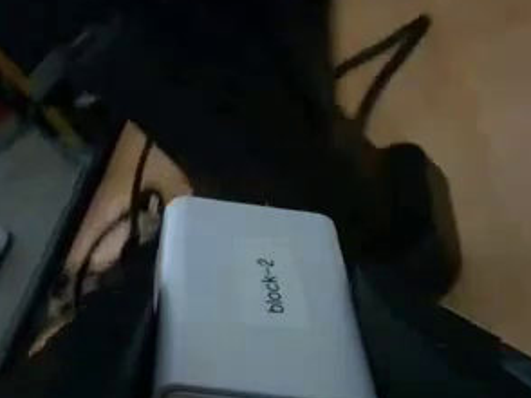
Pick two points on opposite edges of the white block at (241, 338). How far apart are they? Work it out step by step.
True span ≈ 3.1 cm
Edges: (158, 334), (360, 345)
Span in the image = √((360 − 158)² + (345 − 334)²) = 202 px
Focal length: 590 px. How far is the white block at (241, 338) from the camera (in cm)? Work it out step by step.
Depth = focal length × true span / span in the image = 590 × 3.1 / 202 = 9.1 cm
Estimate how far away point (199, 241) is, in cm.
10.5
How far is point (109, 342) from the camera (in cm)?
7.4
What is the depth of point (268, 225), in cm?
11.1
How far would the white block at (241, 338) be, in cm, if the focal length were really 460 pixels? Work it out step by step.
Depth = focal length × true span / span in the image = 460 × 3.1 / 202 = 7.1 cm
